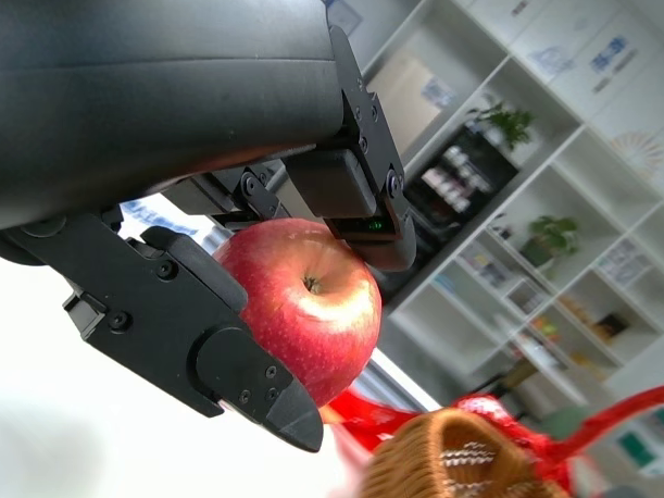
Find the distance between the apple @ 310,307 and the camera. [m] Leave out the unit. 0.14
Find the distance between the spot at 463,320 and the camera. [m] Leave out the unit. 3.71
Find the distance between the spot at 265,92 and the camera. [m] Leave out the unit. 0.08
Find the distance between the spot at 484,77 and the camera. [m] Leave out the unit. 3.33
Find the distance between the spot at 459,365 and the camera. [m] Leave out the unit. 3.76
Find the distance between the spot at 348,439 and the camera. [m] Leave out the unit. 0.32
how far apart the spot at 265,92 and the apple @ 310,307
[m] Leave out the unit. 0.08
